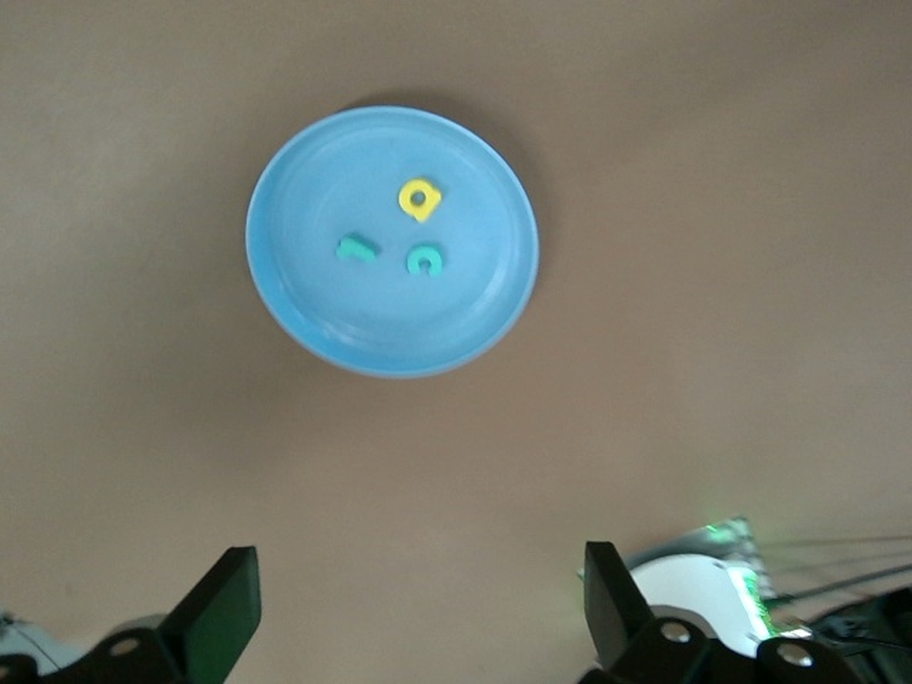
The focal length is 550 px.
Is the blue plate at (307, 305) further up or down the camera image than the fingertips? up
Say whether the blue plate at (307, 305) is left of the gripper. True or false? true
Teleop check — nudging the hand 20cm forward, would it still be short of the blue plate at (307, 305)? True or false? true
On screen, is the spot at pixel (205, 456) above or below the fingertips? above
